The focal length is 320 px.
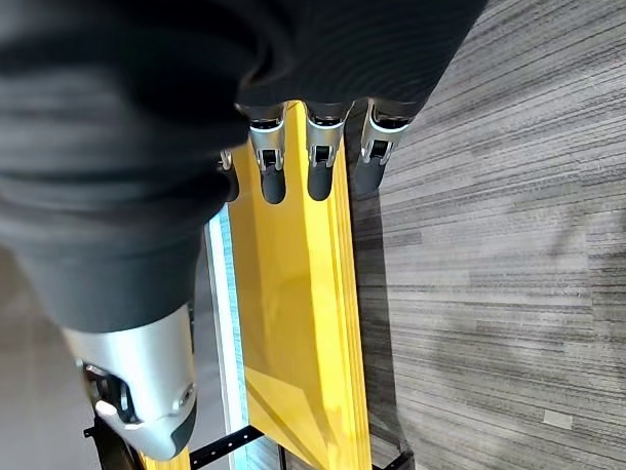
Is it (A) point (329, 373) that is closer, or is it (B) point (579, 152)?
(B) point (579, 152)

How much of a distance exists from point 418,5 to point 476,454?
29.78 inches

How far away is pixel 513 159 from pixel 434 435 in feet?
1.802

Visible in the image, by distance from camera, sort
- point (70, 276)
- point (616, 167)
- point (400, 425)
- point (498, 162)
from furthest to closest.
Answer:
point (400, 425)
point (498, 162)
point (616, 167)
point (70, 276)

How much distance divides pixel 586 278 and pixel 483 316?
0.522ft

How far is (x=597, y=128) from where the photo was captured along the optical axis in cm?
45.5

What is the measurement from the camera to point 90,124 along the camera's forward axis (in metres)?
0.043

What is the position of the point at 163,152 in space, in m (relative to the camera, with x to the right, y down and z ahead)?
(-0.023, -0.013, 0.049)

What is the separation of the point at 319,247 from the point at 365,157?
1.449 ft

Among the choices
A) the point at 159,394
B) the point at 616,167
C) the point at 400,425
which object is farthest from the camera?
the point at 400,425

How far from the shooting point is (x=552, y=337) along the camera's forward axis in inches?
19.96

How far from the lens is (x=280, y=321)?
709 millimetres

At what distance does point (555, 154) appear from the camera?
49.1 cm

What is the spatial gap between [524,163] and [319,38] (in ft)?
1.856

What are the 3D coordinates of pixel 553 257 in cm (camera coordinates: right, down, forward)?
(36.2, 3.4, 50.1)

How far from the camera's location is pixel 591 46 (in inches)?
17.74

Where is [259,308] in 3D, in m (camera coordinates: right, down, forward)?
(-0.132, 0.180, 0.776)

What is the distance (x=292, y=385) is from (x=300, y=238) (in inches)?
12.77

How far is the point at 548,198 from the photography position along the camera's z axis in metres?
0.500

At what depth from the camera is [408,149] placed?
0.653m

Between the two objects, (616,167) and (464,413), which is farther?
(464,413)

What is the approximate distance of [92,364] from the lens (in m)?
0.069

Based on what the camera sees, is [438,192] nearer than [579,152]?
No
